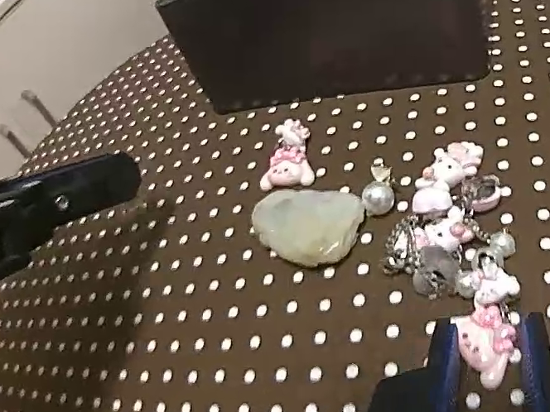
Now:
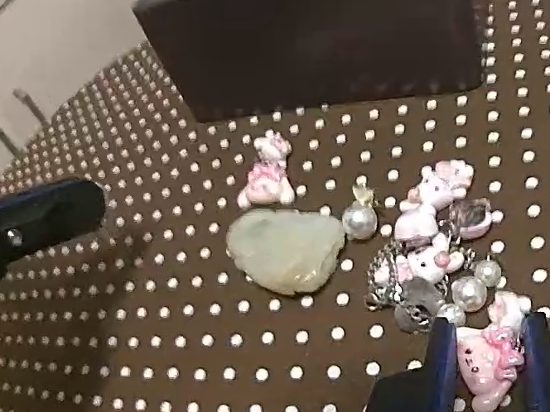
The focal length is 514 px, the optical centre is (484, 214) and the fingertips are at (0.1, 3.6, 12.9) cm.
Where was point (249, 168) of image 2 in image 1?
[270, 153]
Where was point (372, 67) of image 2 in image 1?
[383, 59]
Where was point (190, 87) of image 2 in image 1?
[208, 80]
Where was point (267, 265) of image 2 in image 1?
[290, 240]
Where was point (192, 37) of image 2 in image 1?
[210, 32]
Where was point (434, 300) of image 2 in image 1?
[450, 267]
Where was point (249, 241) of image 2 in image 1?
[272, 219]
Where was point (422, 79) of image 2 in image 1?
[431, 70]
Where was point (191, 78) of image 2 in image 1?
[210, 71]
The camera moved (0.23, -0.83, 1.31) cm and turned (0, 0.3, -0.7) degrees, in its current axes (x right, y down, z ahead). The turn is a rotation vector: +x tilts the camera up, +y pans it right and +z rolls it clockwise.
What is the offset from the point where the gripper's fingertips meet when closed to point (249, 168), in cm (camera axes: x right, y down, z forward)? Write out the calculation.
Match in image 1: (270, 153)
Lens distortion: too large to triangulate
Depth by eye ≈ 19.3 cm
Right of the camera ≈ -9.6 cm
Down from the camera ≈ -1.9 cm
From the fingertips = (right, down, depth) - fingertips = (-9.6, -1.9, 19.3) - (0.1, 3.6, 12.9) = (-9.7, -5.5, 6.4) cm
If I closed now, would that point be between the fingertips? no
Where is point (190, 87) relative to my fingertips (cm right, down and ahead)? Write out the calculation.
Match in image 1: (208, 80)
Lens distortion: too large to triangulate
Depth by eye ≈ 20.2 cm
Right of the camera ≈ -13.5 cm
Down from the camera ≈ -5.8 cm
From the fingertips = (right, down, depth) - fingertips = (-13.5, -5.8, 20.2) - (0.1, 3.6, 12.9) = (-13.6, -9.4, 7.3) cm
If I closed now, would that point be between the fingertips? no
